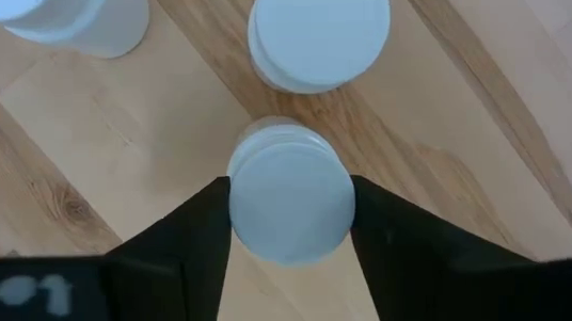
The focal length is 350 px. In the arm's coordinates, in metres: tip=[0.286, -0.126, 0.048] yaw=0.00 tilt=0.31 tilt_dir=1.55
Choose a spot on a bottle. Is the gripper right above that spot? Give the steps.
Bottle: pixel (291, 198)
Spot straight below the gripper: (293, 192)
Offset right in the picture ≈ -0.002 m
Offset up in the picture ≈ 0.002 m
Picture right, in the arm's axes = (cos(yaw), sin(yaw)) = (cos(0.00), sin(0.00)) = (1.000, 0.000)
Picture up, in the arm's axes = (-sin(yaw), cos(yaw)) = (0.000, 1.000)
Move = offset right × picture right + offset up × picture up = -0.002 × (1.000, 0.000) + 0.002 × (0.000, 1.000) = (-0.002, 0.002) m
Target = tip + move = (0.286, -0.126) + (-0.002, 0.002) = (0.284, -0.124) m
Distance to move = √((-0.002)² + 0.002²) = 0.003 m
Lined up (within 0.02 m)? 0.003 < 0.02, so yes
